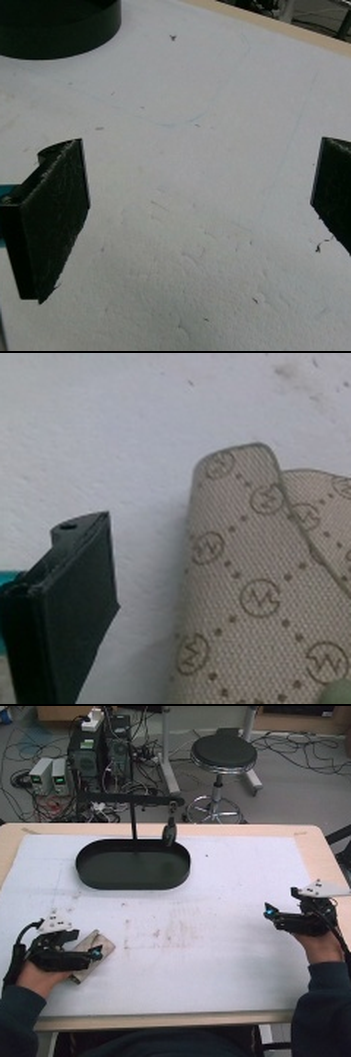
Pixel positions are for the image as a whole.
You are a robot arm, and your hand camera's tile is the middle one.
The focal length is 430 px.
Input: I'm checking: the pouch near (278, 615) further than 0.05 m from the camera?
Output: Yes.
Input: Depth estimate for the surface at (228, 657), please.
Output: 0.094 m.
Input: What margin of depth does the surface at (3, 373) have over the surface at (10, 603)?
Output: 0.095 m.
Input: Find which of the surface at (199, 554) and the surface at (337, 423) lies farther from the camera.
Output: The surface at (337, 423).
